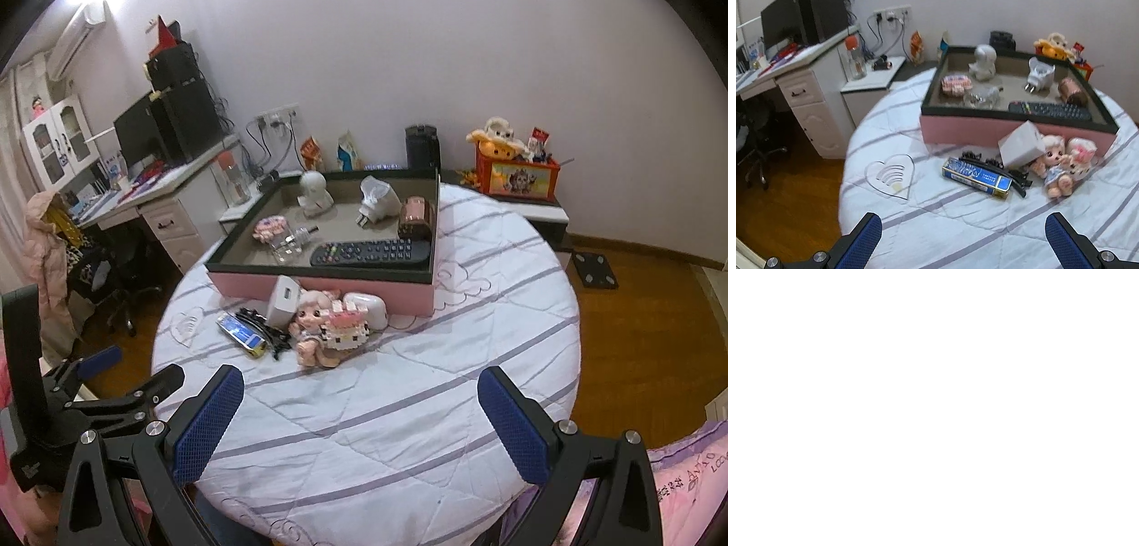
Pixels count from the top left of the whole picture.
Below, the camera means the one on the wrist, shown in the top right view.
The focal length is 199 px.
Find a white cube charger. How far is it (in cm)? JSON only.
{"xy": [1019, 146], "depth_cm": 22.1}
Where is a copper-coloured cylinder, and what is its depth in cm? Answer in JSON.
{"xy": [1072, 92], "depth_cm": 30.1}
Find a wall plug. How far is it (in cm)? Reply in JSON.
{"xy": [1040, 73], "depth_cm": 34.5}
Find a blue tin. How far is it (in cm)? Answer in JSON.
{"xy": [978, 177], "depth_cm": 22.1}
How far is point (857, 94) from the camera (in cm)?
95.0
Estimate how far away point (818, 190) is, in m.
1.015
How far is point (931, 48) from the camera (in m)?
1.120
